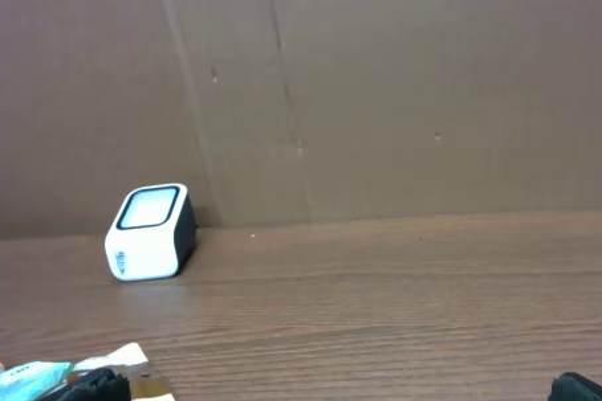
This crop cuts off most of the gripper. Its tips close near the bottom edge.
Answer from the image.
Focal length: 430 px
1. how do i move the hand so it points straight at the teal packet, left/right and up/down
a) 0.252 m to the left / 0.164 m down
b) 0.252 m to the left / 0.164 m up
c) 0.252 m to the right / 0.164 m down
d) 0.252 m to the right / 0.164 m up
a)
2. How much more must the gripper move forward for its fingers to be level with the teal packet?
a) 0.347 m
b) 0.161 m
b)
